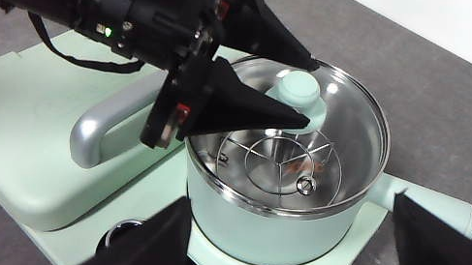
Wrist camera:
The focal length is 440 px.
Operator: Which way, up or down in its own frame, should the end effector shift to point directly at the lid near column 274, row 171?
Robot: down
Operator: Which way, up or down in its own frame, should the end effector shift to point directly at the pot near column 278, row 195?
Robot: down
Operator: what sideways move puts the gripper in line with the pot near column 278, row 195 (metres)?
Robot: left 0.011 metres
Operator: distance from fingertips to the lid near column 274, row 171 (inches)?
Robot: approx. 10.2 inches
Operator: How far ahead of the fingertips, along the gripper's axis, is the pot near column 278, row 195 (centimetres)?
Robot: approx. 20.5 centimetres
